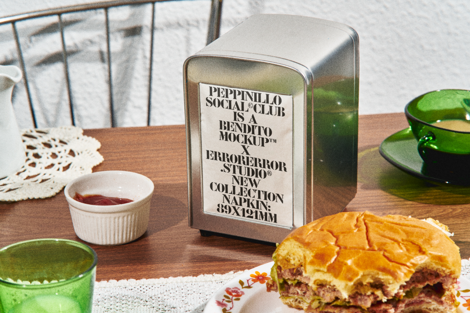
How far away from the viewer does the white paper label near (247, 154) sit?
23.0 inches

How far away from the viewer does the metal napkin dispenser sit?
22.4 inches

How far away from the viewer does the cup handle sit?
27.1 inches

